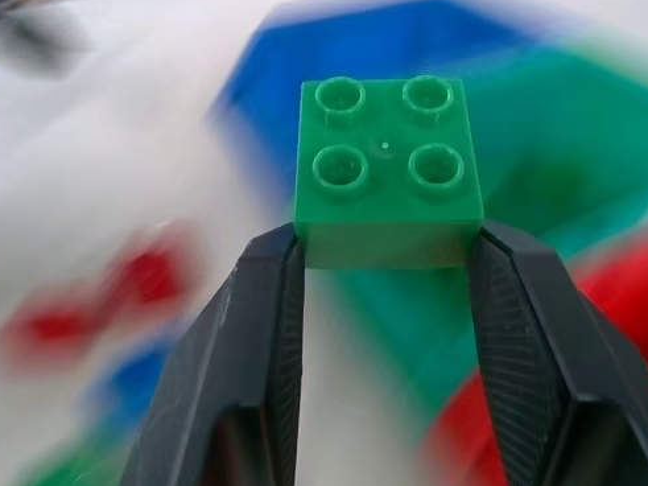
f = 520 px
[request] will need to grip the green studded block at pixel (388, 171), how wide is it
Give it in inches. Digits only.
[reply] 1.3
